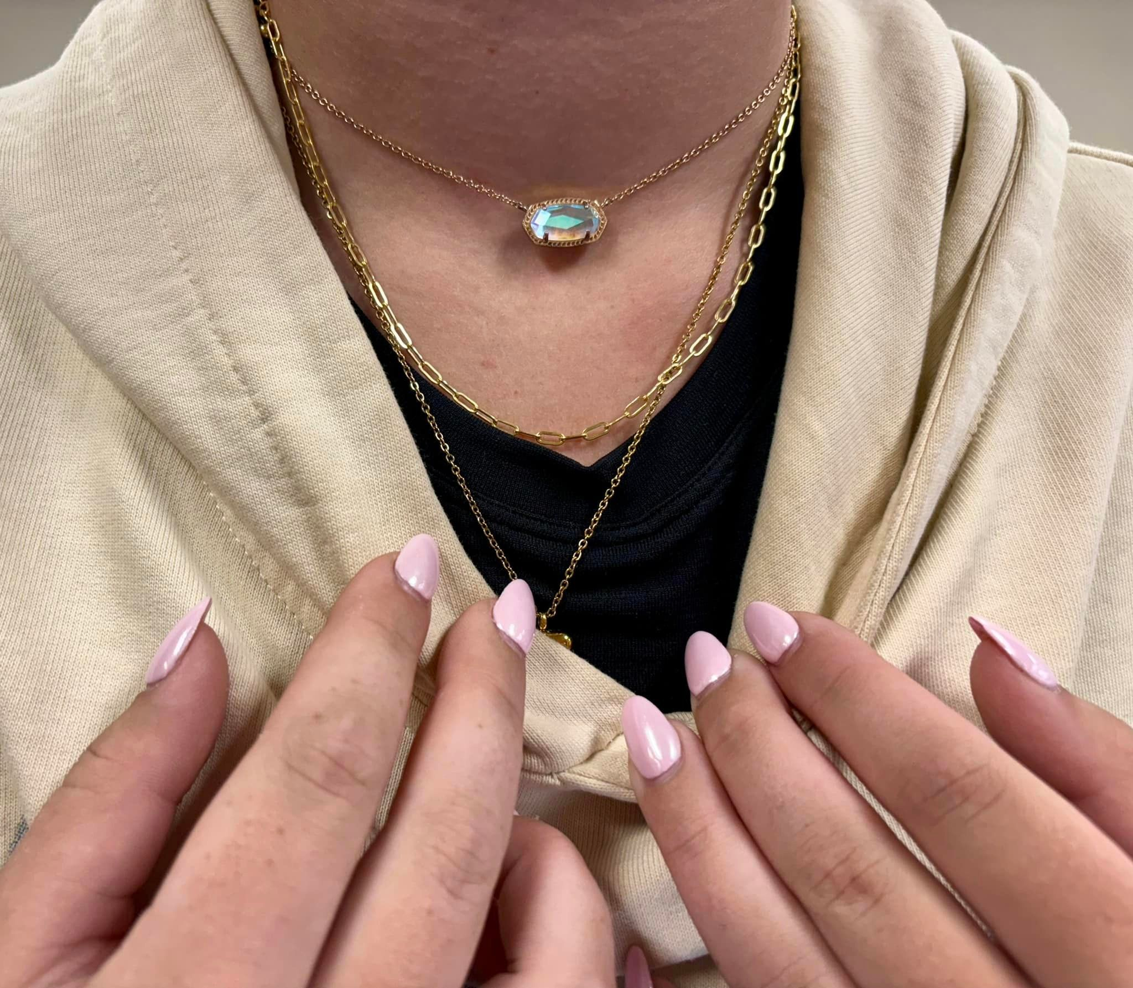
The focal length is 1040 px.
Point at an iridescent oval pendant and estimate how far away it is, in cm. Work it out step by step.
Location: (565, 222)
Edges: (524, 223), (605, 221)
Apparent size = √((605 − 524)² + (223 − 221)²) = 81 px
True size ≈ 1.6 cm
Depth = focal length × true size / apparent size = 1040 × 1.6 / 81 = 20.5 cm
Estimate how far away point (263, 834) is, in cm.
14.2
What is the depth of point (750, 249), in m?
0.22
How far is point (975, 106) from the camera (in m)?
0.21
